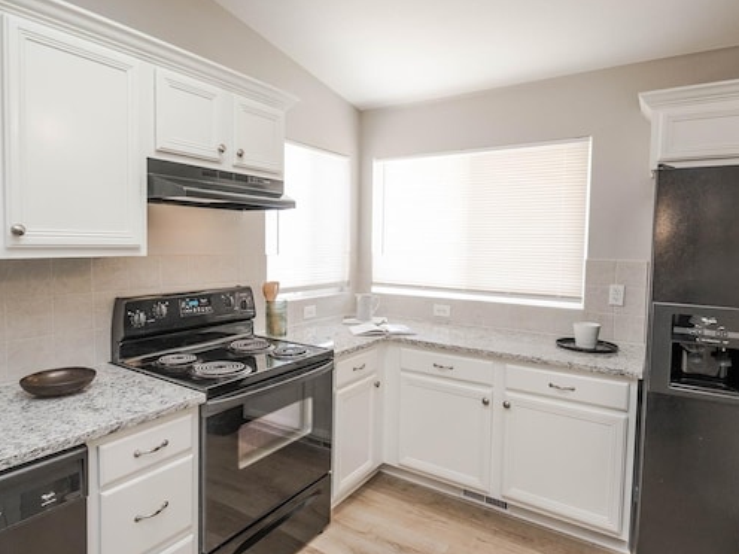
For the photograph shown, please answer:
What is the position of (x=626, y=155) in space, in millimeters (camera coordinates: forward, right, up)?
(2474, 1401, 664)

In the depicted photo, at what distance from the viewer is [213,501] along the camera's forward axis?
5.45 feet

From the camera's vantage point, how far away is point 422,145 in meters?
3.13

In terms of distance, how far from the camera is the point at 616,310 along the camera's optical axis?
2546 mm

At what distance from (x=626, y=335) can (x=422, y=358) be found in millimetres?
1121

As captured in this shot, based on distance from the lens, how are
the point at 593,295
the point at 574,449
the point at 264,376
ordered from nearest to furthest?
1. the point at 264,376
2. the point at 574,449
3. the point at 593,295

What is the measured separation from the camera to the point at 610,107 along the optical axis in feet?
8.21

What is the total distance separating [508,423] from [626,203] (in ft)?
4.44

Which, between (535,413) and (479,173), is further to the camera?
(479,173)

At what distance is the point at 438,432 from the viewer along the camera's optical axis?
2555 mm

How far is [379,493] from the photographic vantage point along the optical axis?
2.66m

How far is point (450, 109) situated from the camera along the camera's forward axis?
3.00 metres

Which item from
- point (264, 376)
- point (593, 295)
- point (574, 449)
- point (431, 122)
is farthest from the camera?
point (431, 122)

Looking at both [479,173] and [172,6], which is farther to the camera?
[479,173]

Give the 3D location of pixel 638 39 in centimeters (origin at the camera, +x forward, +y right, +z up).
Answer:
(222, 132, 117)

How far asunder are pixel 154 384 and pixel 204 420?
0.82ft

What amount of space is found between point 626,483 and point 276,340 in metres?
1.78

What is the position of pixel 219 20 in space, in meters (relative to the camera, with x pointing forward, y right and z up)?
(2.30, -0.77, 1.33)

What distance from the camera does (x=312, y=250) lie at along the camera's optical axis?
3047 millimetres

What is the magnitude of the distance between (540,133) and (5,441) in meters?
2.81

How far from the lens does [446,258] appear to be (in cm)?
313

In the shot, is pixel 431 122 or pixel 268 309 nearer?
pixel 268 309

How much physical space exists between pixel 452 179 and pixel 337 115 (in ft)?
2.99
